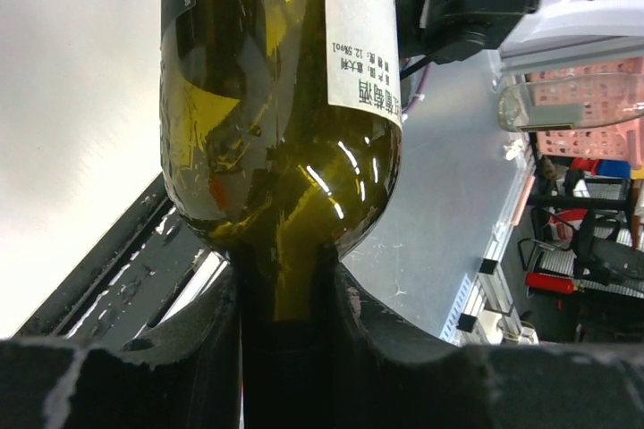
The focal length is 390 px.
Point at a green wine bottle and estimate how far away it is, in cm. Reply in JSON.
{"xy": [279, 87], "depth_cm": 9.0}
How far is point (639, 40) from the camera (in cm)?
53.6
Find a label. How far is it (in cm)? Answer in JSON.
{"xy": [360, 20], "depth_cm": 9.3}
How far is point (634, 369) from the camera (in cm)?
3.3
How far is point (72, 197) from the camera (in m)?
0.23
